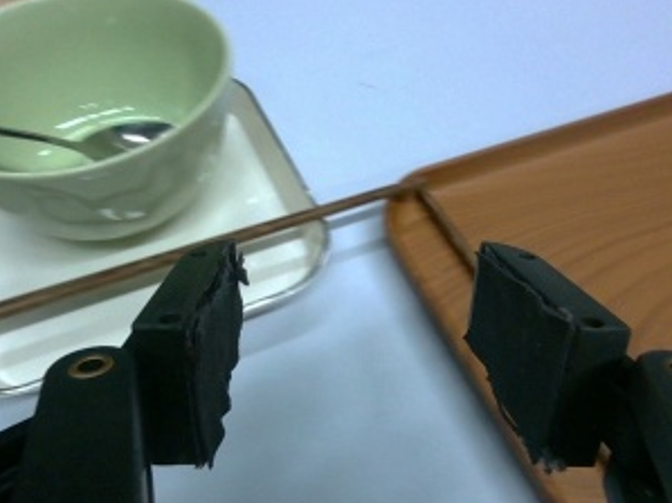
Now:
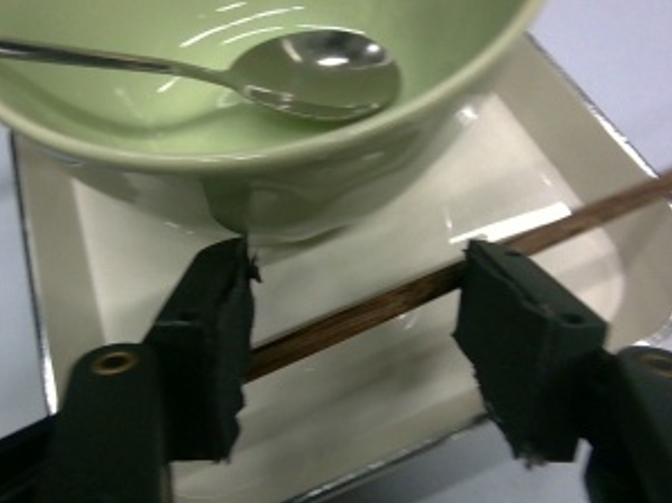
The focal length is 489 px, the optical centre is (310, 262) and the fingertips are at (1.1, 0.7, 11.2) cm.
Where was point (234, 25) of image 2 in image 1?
[89, 118]
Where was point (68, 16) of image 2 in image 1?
out of view
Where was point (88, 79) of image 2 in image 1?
out of view
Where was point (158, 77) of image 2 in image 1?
[37, 144]
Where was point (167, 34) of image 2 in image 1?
[46, 120]
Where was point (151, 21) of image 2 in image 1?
[37, 111]
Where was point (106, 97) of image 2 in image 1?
[5, 154]
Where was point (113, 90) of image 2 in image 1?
[10, 151]
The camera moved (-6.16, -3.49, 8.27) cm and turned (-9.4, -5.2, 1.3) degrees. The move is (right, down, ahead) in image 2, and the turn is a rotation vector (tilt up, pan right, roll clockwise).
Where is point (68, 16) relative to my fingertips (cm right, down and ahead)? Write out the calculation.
Match in image 1: out of view, so can't triangulate
Depth by eye: about 12.1 cm
Right of the camera: about -6.1 cm
Down from the camera: about -6.2 cm
From the fingertips = (right, down, depth) - fingertips = (-6.1, -6.2, 12.1) - (1.1, 0.7, 11.2) = (-7.2, -6.9, 0.9) cm
Between the fingers? no
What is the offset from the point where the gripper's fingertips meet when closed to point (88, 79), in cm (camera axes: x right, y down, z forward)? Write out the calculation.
Match in image 1: out of view, so can't triangulate
Depth by eye: about 12.7 cm
Right of the camera = (x - centre x) * depth / focal length = (88 - 310) * 12.7 / 489 = -5.8 cm
Down from the camera = (y - centre y) * depth / focal length = (79 - 262) * 12.7 / 489 = -4.8 cm
From the fingertips = (right, down, depth) - fingertips = (-5.8, -4.8, 12.7) - (1.1, 0.7, 11.2) = (-6.9, -5.5, 1.5) cm
Between the fingers? no
